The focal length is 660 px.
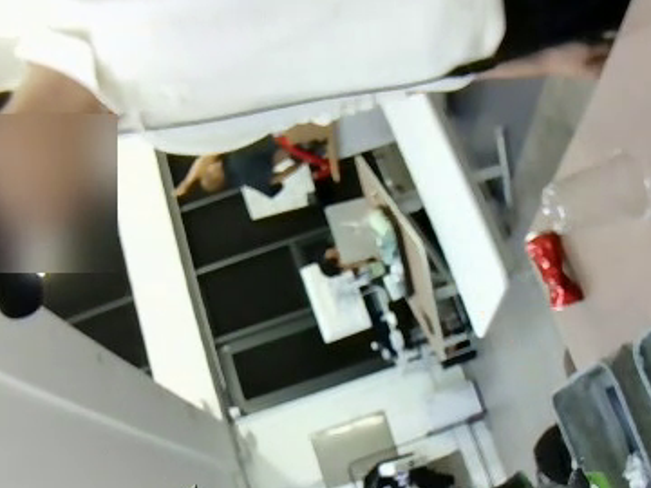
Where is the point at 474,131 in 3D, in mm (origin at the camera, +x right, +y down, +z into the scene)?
(952, -744, 4191)

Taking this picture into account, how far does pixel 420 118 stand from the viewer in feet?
7.874

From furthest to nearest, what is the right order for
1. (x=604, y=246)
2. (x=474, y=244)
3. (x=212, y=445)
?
1. (x=212, y=445)
2. (x=474, y=244)
3. (x=604, y=246)

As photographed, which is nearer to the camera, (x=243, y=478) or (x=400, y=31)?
(x=400, y=31)

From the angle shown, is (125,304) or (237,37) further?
(125,304)

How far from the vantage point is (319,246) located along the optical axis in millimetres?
5671

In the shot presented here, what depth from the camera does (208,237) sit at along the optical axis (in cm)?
564.5

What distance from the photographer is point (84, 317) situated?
5131 millimetres

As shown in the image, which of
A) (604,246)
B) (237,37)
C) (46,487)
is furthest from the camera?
(46,487)

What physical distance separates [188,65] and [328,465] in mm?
5106

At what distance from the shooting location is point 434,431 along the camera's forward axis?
541.8 cm

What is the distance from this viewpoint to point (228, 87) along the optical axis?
0.683m

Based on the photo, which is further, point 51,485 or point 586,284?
point 51,485

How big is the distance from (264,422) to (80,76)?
5.099m

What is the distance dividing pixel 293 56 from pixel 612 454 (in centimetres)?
76.8

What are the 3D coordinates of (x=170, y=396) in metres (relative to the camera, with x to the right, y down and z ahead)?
(-1.098, 1.054, 4.505)

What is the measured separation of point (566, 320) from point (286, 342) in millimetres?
4618

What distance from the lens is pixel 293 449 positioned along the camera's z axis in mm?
5388

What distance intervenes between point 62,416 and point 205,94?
264.9 cm

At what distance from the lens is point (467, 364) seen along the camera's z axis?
557.9cm

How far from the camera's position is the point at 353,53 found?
697 mm

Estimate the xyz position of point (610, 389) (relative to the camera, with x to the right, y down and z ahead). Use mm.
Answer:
(436, 216, 935)

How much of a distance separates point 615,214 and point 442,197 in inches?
68.00
